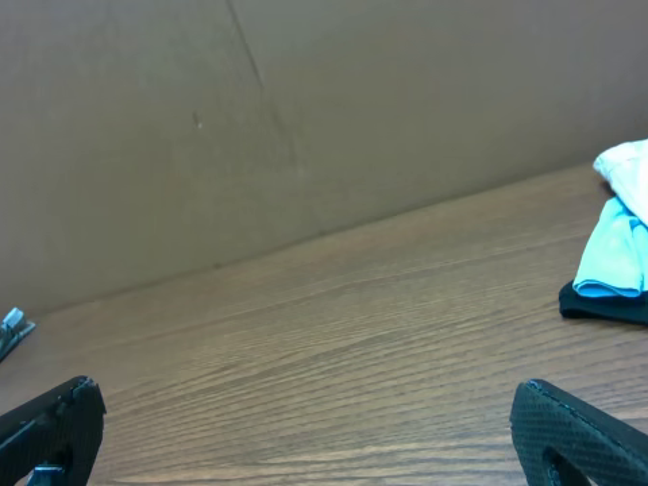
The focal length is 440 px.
Question: Work out how far the spot at (100, 154) is from the camera's viewpoint. Report lengths in millimeters. No need to be exact.
Answer: Looking through the camera, the spot at (100, 154) is about 607 mm away.

Question: Pick the nearer of the sky-blue garment located at (628, 257) and the spot at (510, 461).
Answer: Looking at the sky-blue garment located at (628, 257) and the spot at (510, 461), what sits nearer the lens is the spot at (510, 461).

Question: Next, the distance between the spot at (543, 57) and the sky-blue garment located at (628, 257). Report lengths in millimeters. No need to be exact.
Answer: The direct distance between the spot at (543, 57) and the sky-blue garment located at (628, 257) works out to 285 mm.

Question: What is the depth value of the spot at (380, 357) in millimeters? No need to be exact.
Answer: Seen from the camera, the spot at (380, 357) lies at a depth of 386 mm.

Question: Range to the spot at (196, 461) in millimeters? No need to be exact.
Answer: Looking through the camera, the spot at (196, 461) is about 351 mm away.

Question: which one is more distant the spot at (277, 463) or the spot at (328, 101)
Answer: Between the spot at (277, 463) and the spot at (328, 101), the more distant from the lens is the spot at (328, 101).

